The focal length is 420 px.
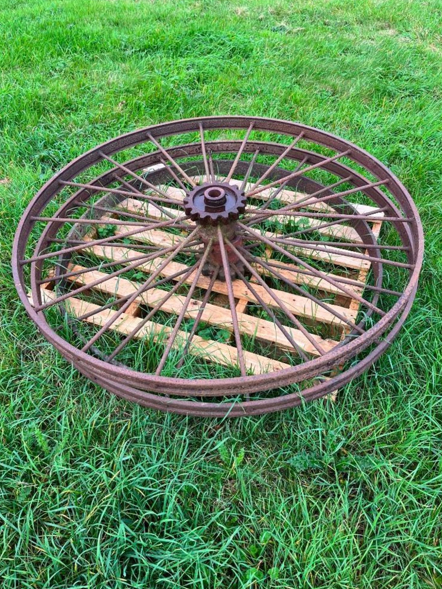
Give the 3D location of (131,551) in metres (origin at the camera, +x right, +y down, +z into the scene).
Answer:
(-0.38, 1.07, 1.77)

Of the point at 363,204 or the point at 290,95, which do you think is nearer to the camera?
the point at 363,204

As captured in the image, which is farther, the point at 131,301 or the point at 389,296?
the point at 389,296

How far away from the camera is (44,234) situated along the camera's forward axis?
8.53 feet

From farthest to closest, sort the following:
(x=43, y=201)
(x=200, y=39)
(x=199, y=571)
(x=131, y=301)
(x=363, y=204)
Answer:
(x=200, y=39), (x=363, y=204), (x=43, y=201), (x=131, y=301), (x=199, y=571)

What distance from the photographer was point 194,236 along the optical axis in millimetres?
2468

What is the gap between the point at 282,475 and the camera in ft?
6.54

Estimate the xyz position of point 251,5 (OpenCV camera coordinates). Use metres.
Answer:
(0.44, -4.14, 6.08)

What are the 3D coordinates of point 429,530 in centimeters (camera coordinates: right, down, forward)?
(88, 100, 179)

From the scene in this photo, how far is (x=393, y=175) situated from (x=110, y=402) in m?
2.07

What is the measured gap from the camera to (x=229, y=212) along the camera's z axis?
2191 mm

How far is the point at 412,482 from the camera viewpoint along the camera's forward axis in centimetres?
192

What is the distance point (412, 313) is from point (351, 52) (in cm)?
394

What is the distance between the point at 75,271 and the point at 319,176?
208 cm

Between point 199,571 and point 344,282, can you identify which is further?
point 344,282

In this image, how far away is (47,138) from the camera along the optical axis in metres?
3.89

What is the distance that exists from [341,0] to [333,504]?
271 inches

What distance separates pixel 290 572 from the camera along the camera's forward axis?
1.69m

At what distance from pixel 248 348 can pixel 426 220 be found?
1.80 metres

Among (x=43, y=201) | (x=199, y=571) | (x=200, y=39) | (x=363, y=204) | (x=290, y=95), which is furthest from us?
(x=200, y=39)

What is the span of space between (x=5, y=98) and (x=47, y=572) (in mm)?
4175

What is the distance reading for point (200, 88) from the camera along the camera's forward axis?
4454 mm

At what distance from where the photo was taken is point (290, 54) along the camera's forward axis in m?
4.98
